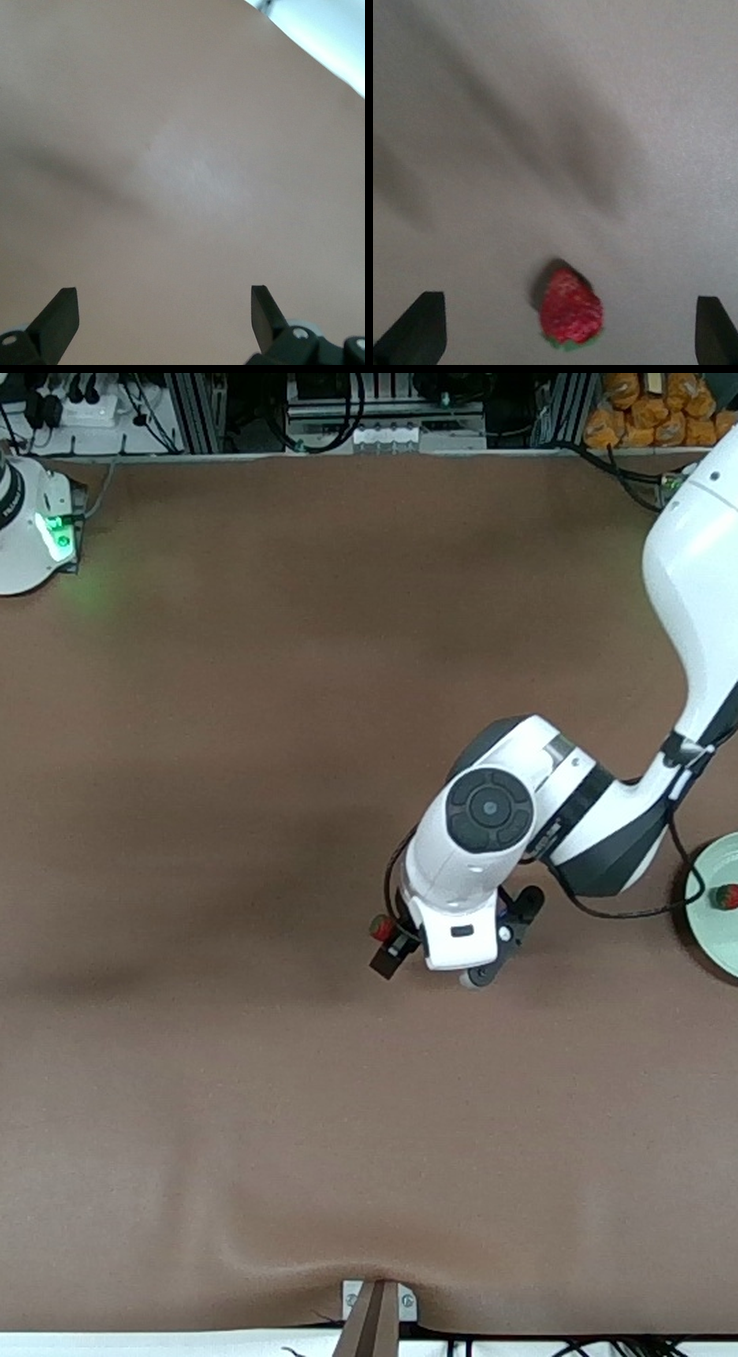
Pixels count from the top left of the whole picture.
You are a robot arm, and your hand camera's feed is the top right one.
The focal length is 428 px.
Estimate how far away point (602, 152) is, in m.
0.19
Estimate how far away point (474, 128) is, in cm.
18.6
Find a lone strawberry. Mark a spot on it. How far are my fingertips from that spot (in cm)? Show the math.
Where the fingertips would meet: pixel (571, 319), depth ≈ 16.4 cm
Lone strawberry: pixel (571, 308), depth ≈ 19.2 cm
Forward = object depth - fingertip depth = 19.2 - 16.4 = 2.8 cm
Right of the fingertips ≈ -0.2 cm
Down from the fingertips ≈ 0.5 cm
Distance = √(forward² + right² + down²) = √(2.8² + (-0.2)² + 0.5²) = 2.9 cm
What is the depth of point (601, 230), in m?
0.20
